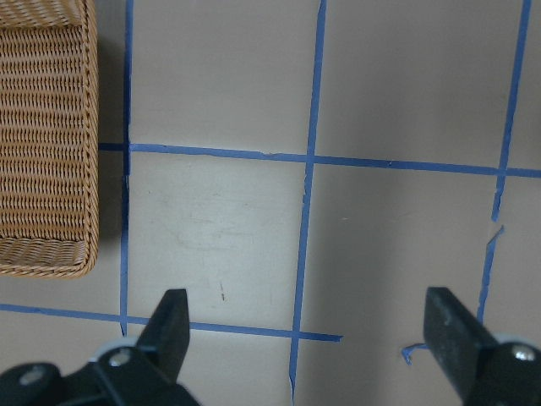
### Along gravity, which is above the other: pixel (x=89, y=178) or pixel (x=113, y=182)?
pixel (x=89, y=178)

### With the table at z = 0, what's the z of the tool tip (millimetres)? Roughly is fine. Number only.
351

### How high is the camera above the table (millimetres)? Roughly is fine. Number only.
503

